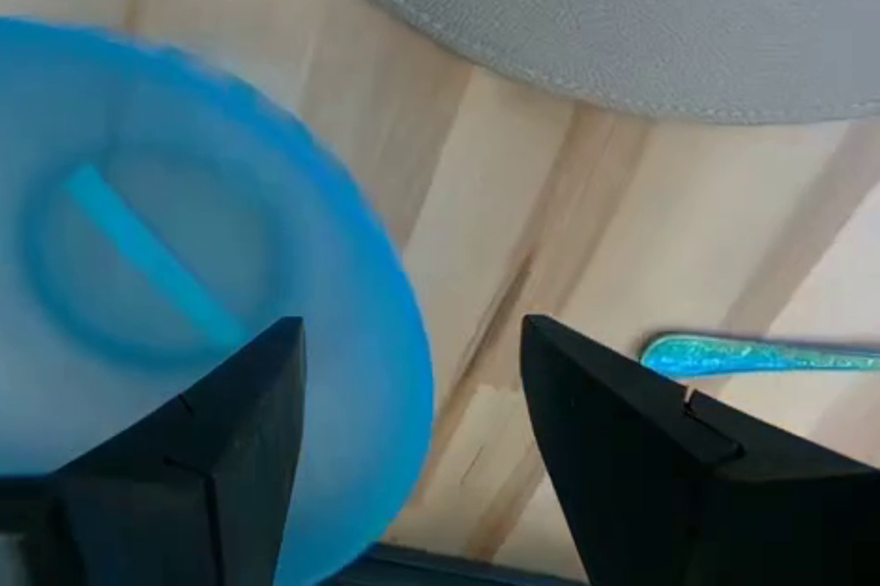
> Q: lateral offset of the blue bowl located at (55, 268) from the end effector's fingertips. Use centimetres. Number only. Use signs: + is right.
-11
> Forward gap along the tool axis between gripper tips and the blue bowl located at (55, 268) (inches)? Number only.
3
